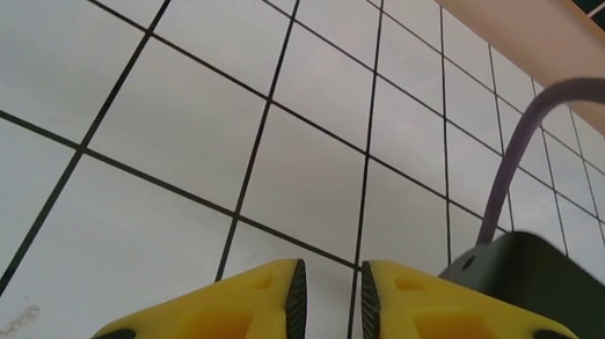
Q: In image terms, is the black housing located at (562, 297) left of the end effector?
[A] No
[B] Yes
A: A
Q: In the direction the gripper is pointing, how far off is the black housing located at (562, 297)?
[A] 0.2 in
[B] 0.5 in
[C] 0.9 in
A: C
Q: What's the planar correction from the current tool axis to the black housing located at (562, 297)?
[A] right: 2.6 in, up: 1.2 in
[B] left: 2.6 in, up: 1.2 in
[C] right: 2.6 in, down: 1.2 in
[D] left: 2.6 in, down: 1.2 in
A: C
